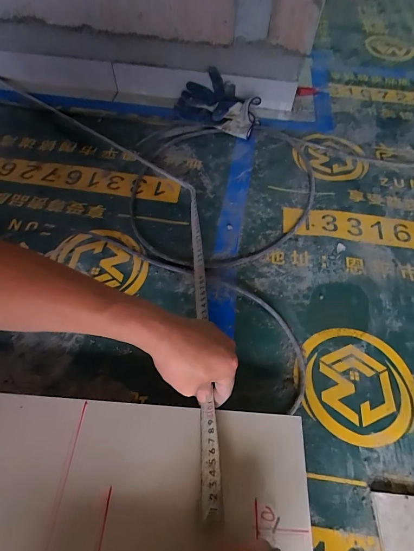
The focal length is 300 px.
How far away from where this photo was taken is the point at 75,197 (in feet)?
1.935

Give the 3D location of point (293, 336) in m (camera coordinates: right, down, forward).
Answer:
(0.130, 0.092, 0.455)

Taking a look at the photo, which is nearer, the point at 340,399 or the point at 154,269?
the point at 340,399

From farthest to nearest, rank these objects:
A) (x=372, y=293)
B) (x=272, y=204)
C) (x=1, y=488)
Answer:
1. (x=272, y=204)
2. (x=372, y=293)
3. (x=1, y=488)

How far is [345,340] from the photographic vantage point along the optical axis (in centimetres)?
46.1

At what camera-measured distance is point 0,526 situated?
0.292m

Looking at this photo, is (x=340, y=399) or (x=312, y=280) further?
(x=312, y=280)

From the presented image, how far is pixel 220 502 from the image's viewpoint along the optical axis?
0.980ft

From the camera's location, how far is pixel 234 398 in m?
0.406

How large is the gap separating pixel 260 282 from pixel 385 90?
0.731 meters

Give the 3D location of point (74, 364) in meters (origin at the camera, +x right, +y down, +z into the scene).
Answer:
(-0.186, 0.125, 0.423)

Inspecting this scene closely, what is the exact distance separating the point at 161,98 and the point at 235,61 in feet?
0.682

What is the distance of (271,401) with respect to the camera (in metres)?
0.408

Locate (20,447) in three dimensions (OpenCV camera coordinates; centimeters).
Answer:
(-20.4, 18.8, 32.9)

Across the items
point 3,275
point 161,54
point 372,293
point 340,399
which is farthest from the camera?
point 161,54

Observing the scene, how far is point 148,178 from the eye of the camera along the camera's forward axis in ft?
2.023

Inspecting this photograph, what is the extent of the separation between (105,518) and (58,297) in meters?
0.225

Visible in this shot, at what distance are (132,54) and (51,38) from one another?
194 mm

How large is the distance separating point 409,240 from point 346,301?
198mm

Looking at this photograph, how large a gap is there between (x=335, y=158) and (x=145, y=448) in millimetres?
670

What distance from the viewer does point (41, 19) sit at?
0.661m

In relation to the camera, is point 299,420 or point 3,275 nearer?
point 3,275

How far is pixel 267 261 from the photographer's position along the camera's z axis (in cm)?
53.0
